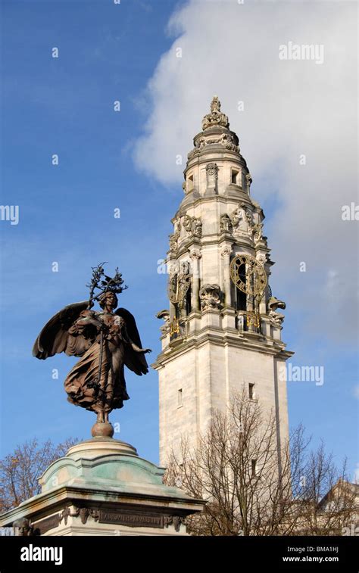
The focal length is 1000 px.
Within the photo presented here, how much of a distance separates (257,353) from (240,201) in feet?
39.0

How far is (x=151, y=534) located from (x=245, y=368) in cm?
5372

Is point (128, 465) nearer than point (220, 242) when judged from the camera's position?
Yes

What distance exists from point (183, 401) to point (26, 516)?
53.0 metres

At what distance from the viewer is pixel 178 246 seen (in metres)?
74.2

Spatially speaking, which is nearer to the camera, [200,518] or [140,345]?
[140,345]

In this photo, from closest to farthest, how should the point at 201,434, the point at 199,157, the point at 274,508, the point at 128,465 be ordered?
the point at 128,465, the point at 274,508, the point at 201,434, the point at 199,157

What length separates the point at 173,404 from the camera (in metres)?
69.8

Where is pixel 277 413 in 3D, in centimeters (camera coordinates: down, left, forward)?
(882, -680, 6944)

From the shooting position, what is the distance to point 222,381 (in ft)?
221

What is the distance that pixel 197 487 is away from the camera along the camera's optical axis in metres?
41.5

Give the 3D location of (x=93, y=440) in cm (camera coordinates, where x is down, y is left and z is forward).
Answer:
(245, 136, 1588)

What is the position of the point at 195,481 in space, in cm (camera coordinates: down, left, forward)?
(847, -71, 4356)

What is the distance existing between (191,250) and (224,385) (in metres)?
10.5

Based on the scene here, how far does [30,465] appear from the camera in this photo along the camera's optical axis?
51.1 m

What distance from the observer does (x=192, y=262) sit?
7144 cm

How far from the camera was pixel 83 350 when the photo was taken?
16953 mm

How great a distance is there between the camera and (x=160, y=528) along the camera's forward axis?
50.1ft

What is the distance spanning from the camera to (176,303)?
2825 inches

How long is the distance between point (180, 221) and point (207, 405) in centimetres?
1588

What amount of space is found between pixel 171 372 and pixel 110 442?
182ft

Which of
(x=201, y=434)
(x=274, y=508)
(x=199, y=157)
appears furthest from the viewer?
(x=199, y=157)

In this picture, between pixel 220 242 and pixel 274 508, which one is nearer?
pixel 274 508
